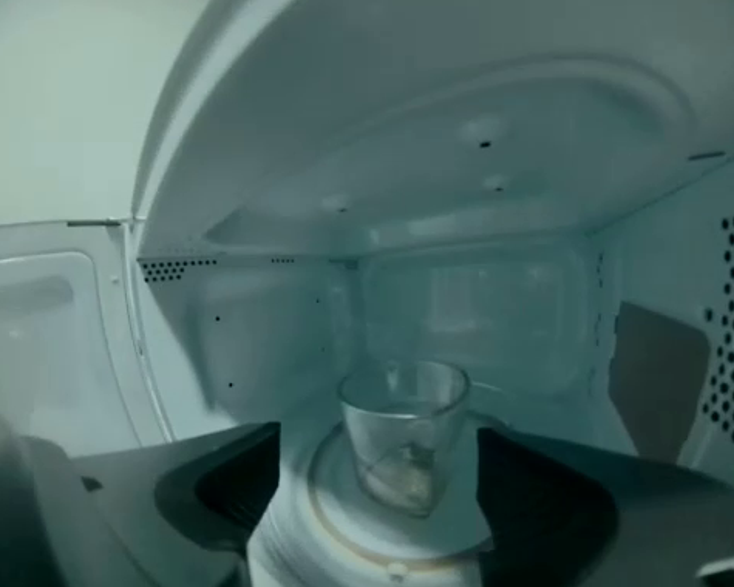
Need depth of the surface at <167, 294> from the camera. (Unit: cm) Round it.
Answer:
It's about 15 cm away.
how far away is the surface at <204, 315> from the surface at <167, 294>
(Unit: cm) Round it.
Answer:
roughly 4 cm
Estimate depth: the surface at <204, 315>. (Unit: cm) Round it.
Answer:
17 cm from the camera.
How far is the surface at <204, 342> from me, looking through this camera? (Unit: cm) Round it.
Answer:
Roughly 17 cm from the viewpoint.
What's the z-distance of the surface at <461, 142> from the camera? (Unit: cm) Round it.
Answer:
Looks like 10 cm.
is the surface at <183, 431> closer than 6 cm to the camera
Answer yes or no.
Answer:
No
